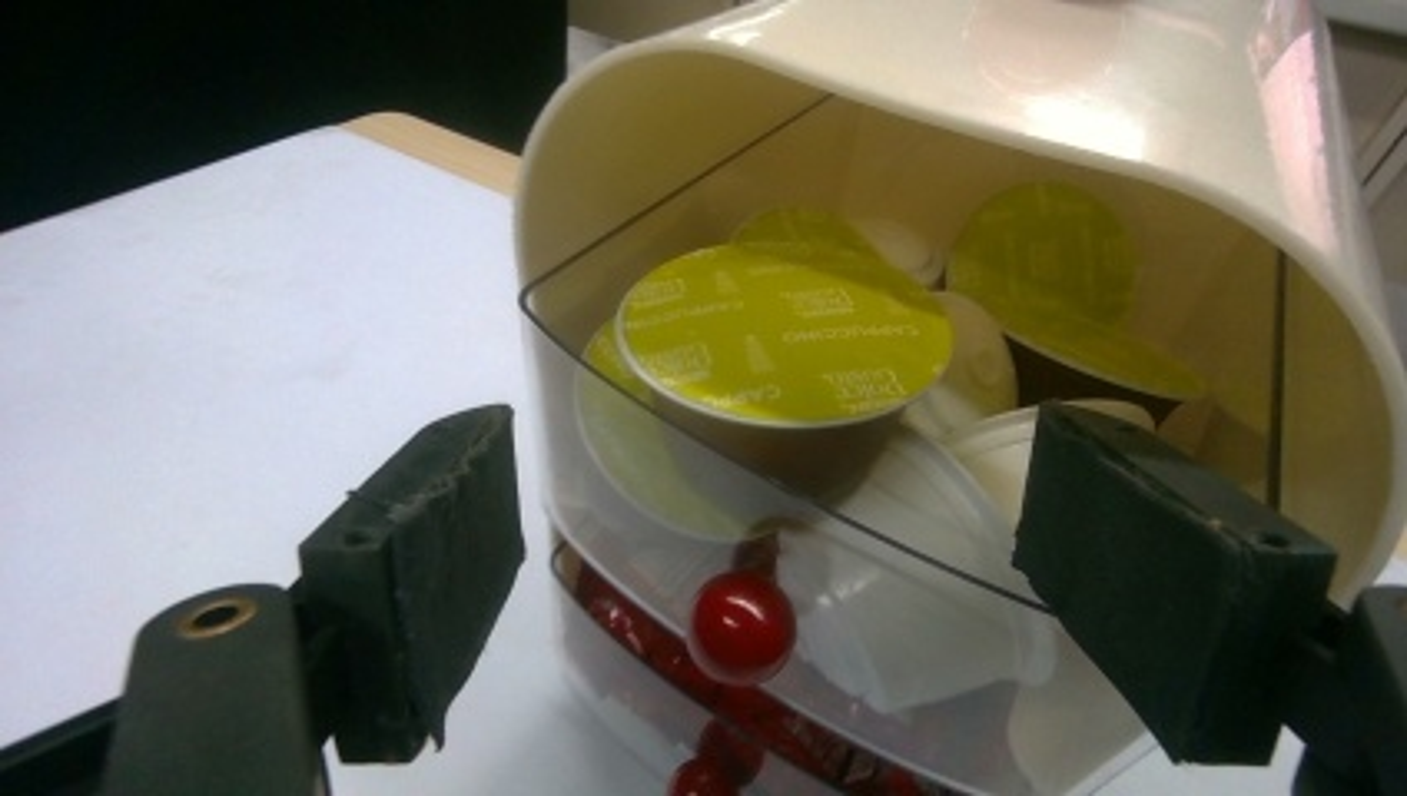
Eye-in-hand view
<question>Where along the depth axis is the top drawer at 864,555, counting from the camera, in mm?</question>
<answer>105mm</answer>
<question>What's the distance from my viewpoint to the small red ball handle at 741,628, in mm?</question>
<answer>107mm</answer>
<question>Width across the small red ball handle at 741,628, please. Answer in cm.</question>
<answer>1.6cm</answer>
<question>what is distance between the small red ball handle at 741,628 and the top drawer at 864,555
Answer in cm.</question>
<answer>2.1cm</answer>
